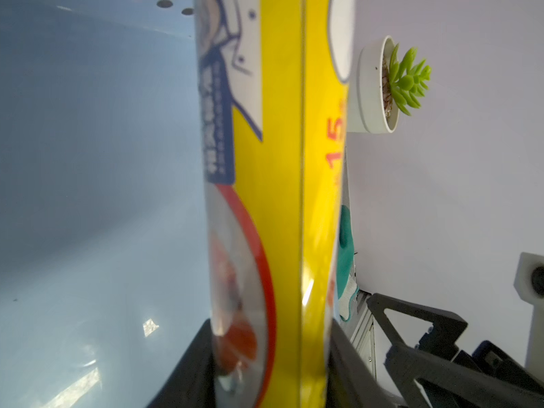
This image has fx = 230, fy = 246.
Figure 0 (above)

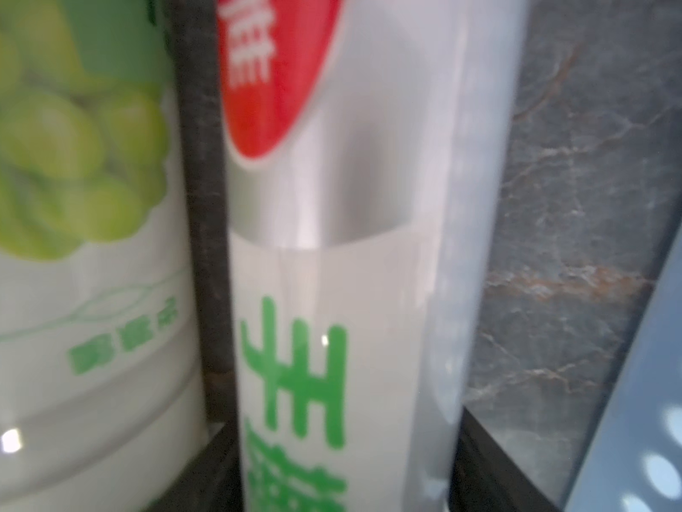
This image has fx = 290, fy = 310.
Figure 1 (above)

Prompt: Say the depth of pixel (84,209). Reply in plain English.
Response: Pixel (84,209) sits about 0.043 metres away.

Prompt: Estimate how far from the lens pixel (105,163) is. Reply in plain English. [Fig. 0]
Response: The camera is 0.118 metres from pixel (105,163).

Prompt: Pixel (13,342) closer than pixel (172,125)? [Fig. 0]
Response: Yes

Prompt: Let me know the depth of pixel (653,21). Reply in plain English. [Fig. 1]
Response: 0.069 metres.

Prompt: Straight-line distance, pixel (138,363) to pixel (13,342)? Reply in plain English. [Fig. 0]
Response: About 0.063 metres, straight-line.

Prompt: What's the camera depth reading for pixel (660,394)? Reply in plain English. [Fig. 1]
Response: Its depth is about 0.078 metres.

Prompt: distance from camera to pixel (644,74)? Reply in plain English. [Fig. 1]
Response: I'd estimate 0.072 metres.

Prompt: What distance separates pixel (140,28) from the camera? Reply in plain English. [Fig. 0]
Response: Its depth is about 0.127 metres.

